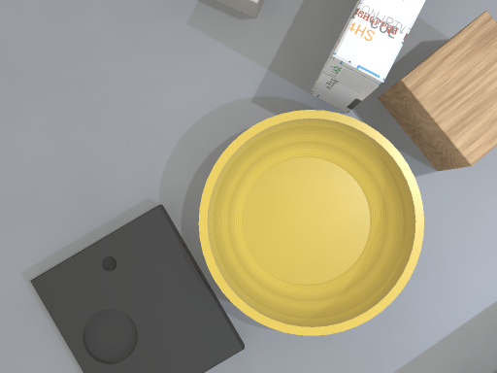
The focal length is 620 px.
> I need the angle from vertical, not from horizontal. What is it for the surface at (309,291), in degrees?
54
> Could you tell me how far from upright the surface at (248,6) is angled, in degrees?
0
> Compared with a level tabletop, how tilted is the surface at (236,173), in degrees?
48
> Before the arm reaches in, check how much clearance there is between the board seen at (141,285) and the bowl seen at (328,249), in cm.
1
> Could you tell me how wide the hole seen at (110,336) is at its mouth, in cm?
2
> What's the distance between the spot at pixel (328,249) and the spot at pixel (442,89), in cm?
8
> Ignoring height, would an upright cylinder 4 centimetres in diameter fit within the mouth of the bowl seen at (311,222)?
Yes.
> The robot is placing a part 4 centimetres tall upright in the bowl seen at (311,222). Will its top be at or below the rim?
No.
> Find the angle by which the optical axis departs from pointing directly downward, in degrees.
1
